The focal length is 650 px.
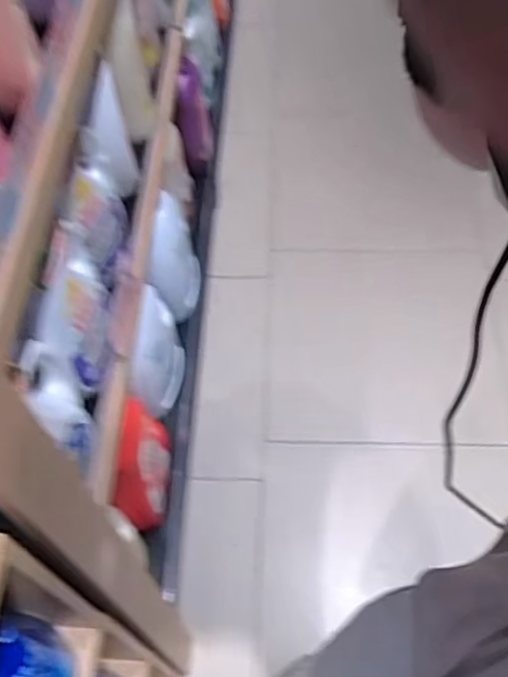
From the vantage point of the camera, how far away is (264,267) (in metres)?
1.711

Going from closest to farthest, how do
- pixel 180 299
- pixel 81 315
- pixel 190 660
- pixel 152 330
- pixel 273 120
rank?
pixel 81 315 → pixel 190 660 → pixel 152 330 → pixel 180 299 → pixel 273 120

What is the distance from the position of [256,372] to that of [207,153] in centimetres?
58.1

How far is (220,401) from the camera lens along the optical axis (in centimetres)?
152.3

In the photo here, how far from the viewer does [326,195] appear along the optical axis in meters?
2.030

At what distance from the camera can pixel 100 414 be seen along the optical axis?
3.193ft

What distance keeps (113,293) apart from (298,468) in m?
0.648

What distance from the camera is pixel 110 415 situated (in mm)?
999

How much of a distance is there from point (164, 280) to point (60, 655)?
0.899 meters

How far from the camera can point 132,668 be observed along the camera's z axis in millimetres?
906

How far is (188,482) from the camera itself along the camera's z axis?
4.477 ft

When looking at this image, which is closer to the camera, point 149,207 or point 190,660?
point 190,660

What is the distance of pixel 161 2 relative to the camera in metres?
1.341

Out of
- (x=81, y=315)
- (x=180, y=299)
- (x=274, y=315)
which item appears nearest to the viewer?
(x=81, y=315)

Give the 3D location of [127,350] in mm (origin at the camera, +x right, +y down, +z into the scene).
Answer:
(-192, 19, 1004)

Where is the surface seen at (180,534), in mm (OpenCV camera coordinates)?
(-151, 403, 1320)

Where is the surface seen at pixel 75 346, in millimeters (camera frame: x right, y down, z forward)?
(-231, 11, 857)

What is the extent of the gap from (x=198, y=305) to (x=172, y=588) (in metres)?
0.640

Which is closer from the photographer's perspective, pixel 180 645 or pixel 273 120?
pixel 180 645

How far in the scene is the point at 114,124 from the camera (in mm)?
1028

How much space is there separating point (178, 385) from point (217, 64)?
919 mm

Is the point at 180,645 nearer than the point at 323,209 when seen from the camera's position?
Yes

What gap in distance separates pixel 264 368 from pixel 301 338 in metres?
0.128
